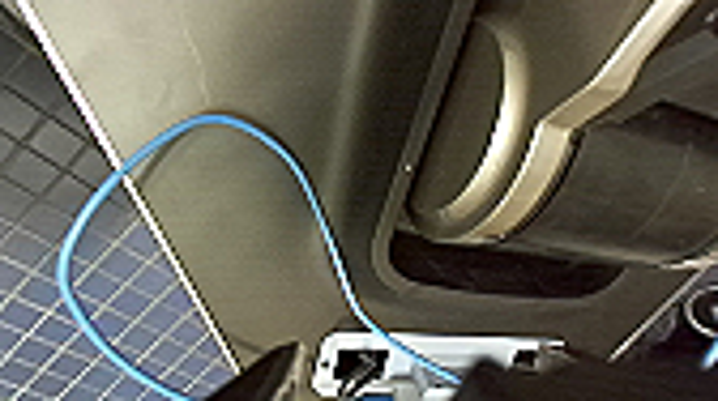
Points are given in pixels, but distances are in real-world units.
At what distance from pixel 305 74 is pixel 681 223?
0.21 meters

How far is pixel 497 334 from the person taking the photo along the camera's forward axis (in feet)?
1.02

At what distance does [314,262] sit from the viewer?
24.8 cm

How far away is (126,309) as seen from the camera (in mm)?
595

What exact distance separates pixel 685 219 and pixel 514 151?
10.7 cm

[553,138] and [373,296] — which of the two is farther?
[373,296]

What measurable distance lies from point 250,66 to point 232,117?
0.03m

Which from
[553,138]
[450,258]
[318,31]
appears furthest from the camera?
[450,258]

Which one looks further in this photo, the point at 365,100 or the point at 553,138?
the point at 365,100

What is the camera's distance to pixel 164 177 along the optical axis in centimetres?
20.6

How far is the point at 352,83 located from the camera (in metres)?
0.21

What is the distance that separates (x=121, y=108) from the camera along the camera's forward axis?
0.625ft

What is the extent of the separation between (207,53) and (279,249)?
4.62 inches

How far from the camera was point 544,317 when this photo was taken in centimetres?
31.8

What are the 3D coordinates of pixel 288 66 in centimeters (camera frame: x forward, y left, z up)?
(20.3, 3.5, 7.7)

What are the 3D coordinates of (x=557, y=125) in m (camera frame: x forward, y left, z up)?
(0.149, -0.080, 0.033)

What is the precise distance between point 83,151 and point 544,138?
21.50 inches

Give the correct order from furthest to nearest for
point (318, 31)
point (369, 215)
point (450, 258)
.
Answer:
point (450, 258) → point (369, 215) → point (318, 31)

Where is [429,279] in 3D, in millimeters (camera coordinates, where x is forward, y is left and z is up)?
(255, -51, -46)

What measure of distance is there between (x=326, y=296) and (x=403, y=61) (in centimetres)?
15.6

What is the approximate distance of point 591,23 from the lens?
13.2cm

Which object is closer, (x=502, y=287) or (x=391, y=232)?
(x=391, y=232)

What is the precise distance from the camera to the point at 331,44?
20.4 cm
